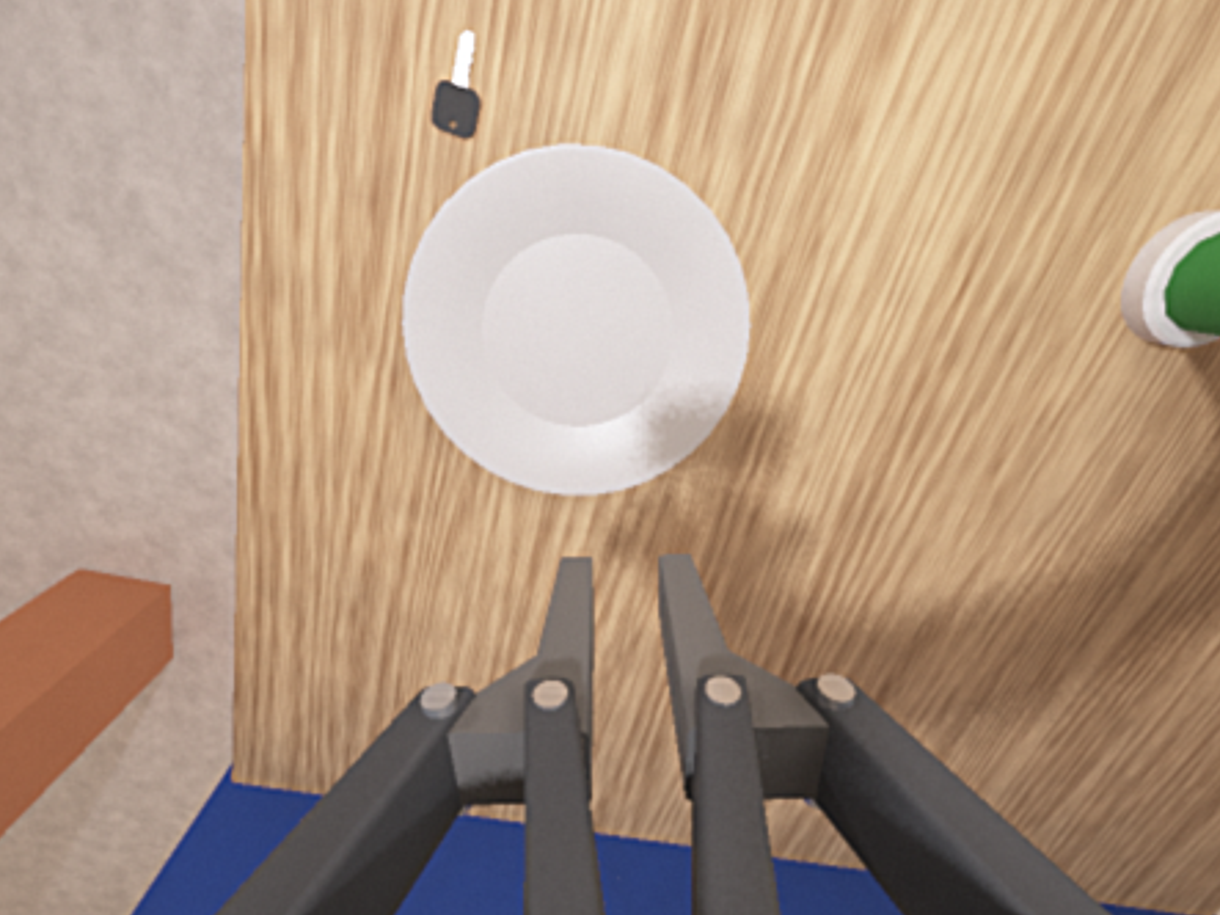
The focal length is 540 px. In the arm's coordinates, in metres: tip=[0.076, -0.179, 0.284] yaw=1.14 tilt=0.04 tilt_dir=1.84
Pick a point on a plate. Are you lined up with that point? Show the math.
Plate: pixel (576, 321)
Going straight down, the gripper lands at: (595, 334)
Offset right in the image ≈ -0.012 m
Offset up in the image ≈ 0.010 m
Image right, in the arm's axes = (cos(yaw), sin(yaw)) = (cos(1.14), sin(1.14)) = (0.418, 0.909)
Image up, in the arm's axes = (-sin(yaw), cos(yaw)) = (-0.909, 0.418)
Move = offset right × image right + offset up × image up = -0.012 × (0.418, 0.909) + 0.010 × (-0.909, 0.418) = (-0.014, -0.007) m
New position = tip + move = (0.076, -0.179) + (-0.014, -0.007) = (0.062, -0.186) m
Distance to move = √((-0.014)² + (-0.007)²) = 0.016 m
Lined up (within 0.02 m)? 0.016 < 0.02, so yes
